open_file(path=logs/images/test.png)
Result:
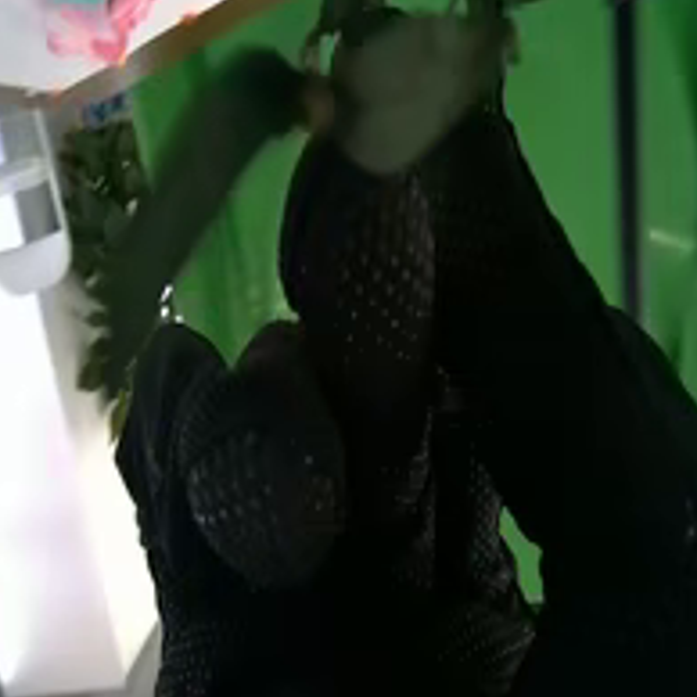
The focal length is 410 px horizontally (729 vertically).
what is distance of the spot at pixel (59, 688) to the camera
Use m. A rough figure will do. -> The camera is separated from the spot at pixel (59, 688) by 2.7 m.
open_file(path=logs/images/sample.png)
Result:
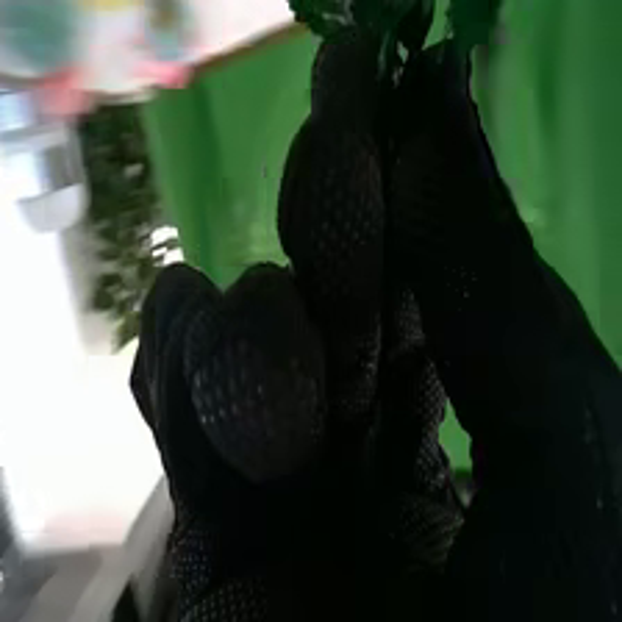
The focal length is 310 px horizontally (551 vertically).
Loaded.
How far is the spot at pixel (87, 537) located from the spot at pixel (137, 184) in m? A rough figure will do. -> The 3D distance between the spot at pixel (87, 537) and the spot at pixel (137, 184) comes to 1.8 m.
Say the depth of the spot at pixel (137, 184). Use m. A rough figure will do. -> The z-distance from the camera to the spot at pixel (137, 184) is 2.5 m.
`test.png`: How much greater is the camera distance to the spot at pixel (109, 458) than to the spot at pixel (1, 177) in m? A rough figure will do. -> Subtracting the depth of the spot at pixel (1, 177) from that of the spot at pixel (109, 458) gives 0.5 m.
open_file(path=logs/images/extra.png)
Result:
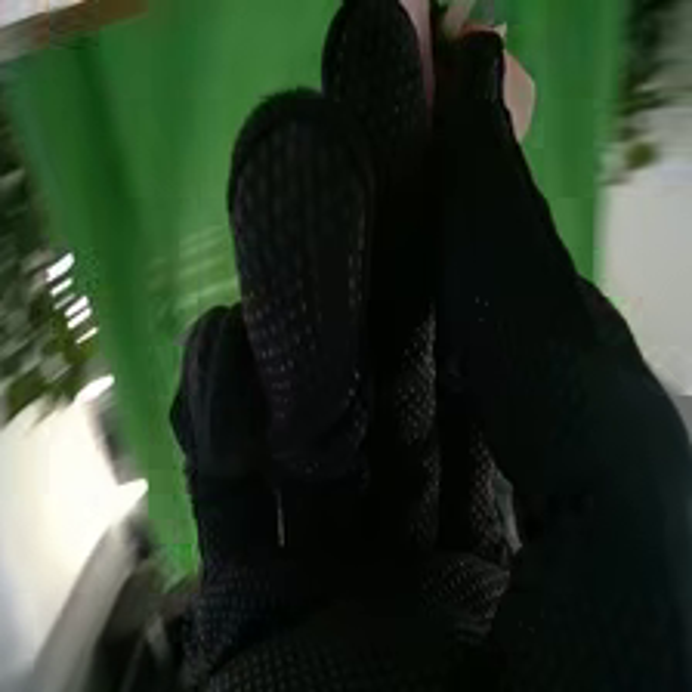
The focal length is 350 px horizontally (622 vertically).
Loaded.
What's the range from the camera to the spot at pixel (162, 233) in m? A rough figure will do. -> The distance between the camera and the spot at pixel (162, 233) comes out to 1.1 m.
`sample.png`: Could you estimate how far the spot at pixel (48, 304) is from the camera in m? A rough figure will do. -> The spot at pixel (48, 304) appears at a camera distance of 2.4 m.
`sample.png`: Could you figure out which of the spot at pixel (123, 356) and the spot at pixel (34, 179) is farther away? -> Ranking the spot at pixel (123, 356) and the spot at pixel (34, 179) by depth, the farther comes out as the spot at pixel (123, 356).
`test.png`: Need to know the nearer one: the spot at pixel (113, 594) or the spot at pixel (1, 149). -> Checking the spot at pixel (113, 594) against the spot at pixel (1, 149), the one with less depth is the spot at pixel (1, 149).
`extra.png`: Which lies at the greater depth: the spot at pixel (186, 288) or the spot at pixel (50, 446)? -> Of the spot at pixel (186, 288) and the spot at pixel (50, 446), the more distant from the viewpoint is the spot at pixel (50, 446).
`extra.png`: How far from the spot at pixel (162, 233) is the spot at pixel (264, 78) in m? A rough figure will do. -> Measured in 3D, the distance from the spot at pixel (264, 78) to the spot at pixel (162, 233) is 0.4 m.
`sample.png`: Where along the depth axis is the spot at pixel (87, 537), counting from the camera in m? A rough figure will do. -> The spot at pixel (87, 537) is at a depth of 2.7 m.
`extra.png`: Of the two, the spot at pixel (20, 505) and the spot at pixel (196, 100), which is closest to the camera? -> Weighing the spot at pixel (20, 505) against the spot at pixel (196, 100) for camera distance, the nearer is the spot at pixel (196, 100).
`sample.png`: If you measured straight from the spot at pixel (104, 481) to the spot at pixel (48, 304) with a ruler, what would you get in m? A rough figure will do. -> The segment joining the spot at pixel (104, 481) and the spot at pixel (48, 304) has a length of 0.9 m.
